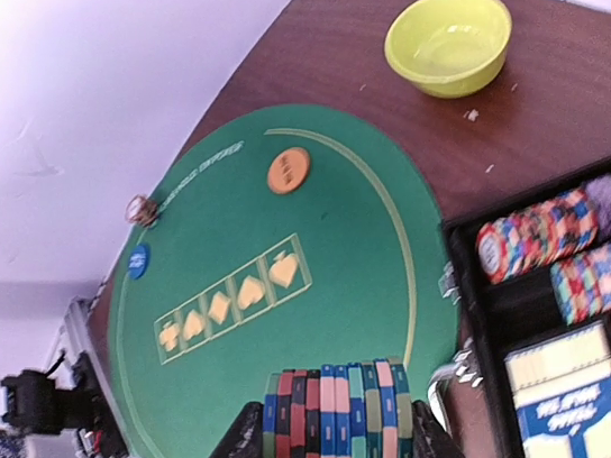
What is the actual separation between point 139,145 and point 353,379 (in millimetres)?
551

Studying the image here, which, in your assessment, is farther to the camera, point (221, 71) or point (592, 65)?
point (221, 71)

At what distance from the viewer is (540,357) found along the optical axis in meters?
0.198

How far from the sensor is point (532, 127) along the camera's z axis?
266 millimetres

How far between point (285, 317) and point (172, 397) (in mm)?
185

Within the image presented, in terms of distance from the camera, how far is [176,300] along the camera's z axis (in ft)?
1.428

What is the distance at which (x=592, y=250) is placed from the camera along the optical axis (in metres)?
0.192

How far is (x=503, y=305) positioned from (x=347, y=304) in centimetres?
12.8

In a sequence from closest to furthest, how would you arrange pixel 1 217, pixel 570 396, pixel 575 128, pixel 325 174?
1. pixel 570 396
2. pixel 575 128
3. pixel 325 174
4. pixel 1 217

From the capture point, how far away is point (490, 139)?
0.285m

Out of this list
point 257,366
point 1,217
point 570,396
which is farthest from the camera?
point 1,217

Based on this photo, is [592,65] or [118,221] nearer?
[592,65]

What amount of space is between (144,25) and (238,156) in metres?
0.244

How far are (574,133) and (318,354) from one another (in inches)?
11.06

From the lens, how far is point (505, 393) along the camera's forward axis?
7.99 inches

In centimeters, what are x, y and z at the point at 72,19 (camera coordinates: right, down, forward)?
(-31.0, -26.8, 38.4)

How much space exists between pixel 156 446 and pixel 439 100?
1.616 ft

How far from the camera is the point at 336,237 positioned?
13.32 inches

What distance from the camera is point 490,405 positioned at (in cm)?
20.2

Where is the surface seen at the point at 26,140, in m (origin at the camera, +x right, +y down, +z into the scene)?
(-0.394, -0.118, 0.429)

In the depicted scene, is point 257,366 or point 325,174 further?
point 325,174

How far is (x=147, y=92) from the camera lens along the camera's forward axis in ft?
1.654

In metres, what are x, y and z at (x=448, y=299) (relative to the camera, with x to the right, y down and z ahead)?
(0.105, 0.053, 0.266)
